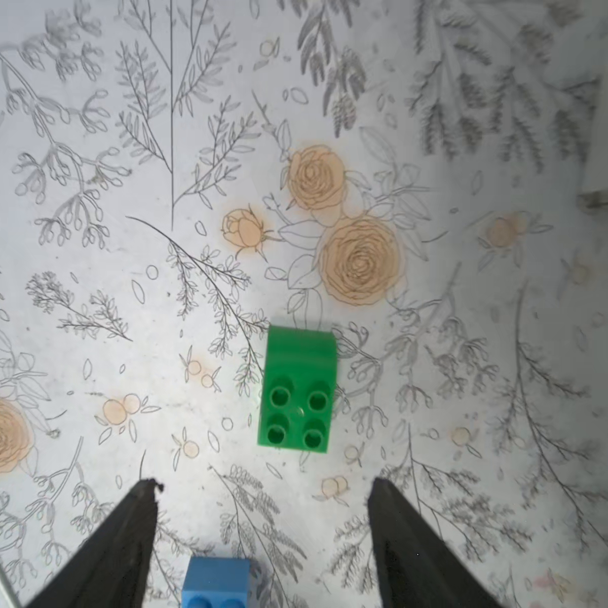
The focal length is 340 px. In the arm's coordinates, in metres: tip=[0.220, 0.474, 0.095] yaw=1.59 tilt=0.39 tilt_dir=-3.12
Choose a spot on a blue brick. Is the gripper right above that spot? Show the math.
Blue brick: at (216, 582)
Going straight down, the gripper lands at: (264, 419)
Offset right in the image ≈ -0.023 m
Offset up in the image ≈ -0.082 m
Image right, in the arm's axes = (cos(yaw), sin(yaw)) = (cos(1.59), sin(1.59)) = (-0.019, 1.000)
Image up, in the arm's axes = (-sin(yaw), cos(yaw)) = (-1.000, -0.019)
Move = offset right * image right + offset up * image up = -0.023 * (-0.019, 1.000) + (-0.082) * (-1.000, -0.019) = (0.082, -0.021) m
Target = tip + move = (0.220, 0.474) + (0.082, -0.021) = (0.302, 0.453) m
Length of the move = sqrt(0.082^2 + (-0.021)^2) = 0.085 m
Lined up (within 0.02 m)? 0.085 >= 0.02, so no
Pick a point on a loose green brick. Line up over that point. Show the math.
Loose green brick: at (299, 390)
Going straight down, the gripper lands at: (264, 419)
Offset right in the image ≈ 0.014 m
Offset up in the image ≈ 0.014 m
Image right, in the arm's axes = (cos(yaw), sin(yaw)) = (cos(1.59), sin(1.59)) = (-0.019, 1.000)
Image up, in the arm's axes = (-sin(yaw), cos(yaw)) = (-1.000, -0.019)
Move = offset right * image right + offset up * image up = 0.014 * (-0.019, 1.000) + 0.014 * (-1.000, -0.019) = (-0.014, 0.014) m
Target = tip + move = (0.220, 0.474) + (-0.014, 0.014) = (0.206, 0.488) m
Length of the move = sqrt((-0.014)^2 + 0.014^2) = 0.01980 m
Already lined up (within 0.02 m)? 0.01980 < 0.02, so yes
